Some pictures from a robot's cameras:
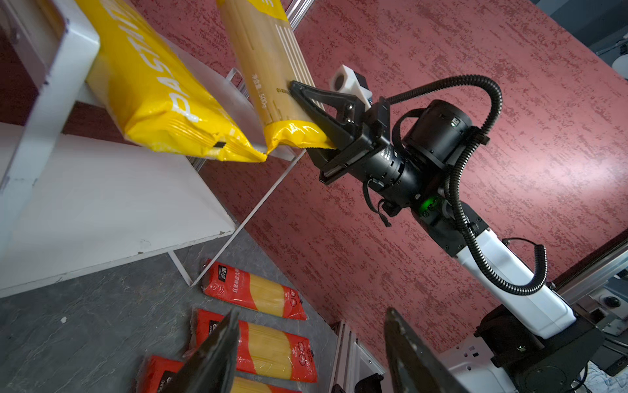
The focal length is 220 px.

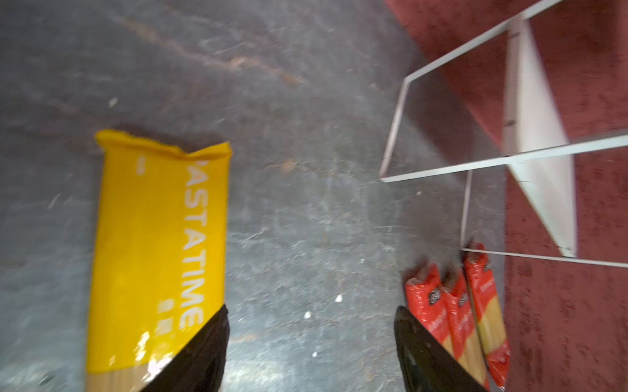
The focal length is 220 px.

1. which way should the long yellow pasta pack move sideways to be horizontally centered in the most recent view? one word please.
right
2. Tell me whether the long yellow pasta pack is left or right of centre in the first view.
left
